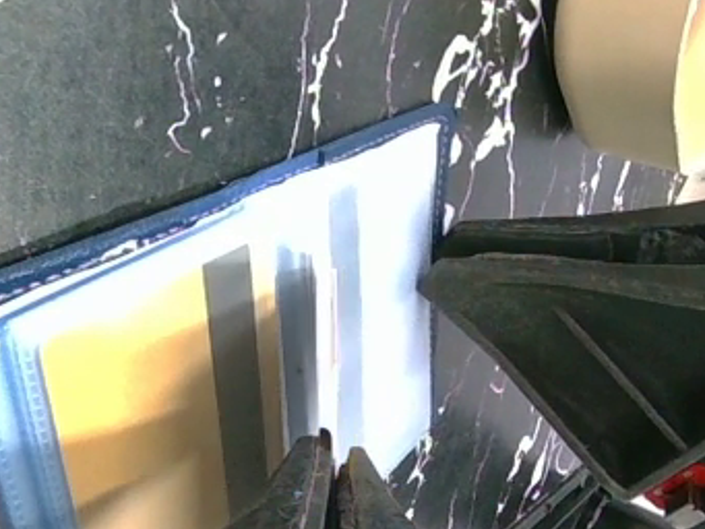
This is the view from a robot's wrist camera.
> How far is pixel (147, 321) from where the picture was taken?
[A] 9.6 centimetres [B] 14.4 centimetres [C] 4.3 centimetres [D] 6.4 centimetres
[B]
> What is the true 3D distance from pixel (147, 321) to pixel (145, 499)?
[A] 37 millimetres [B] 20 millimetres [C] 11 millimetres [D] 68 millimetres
[A]
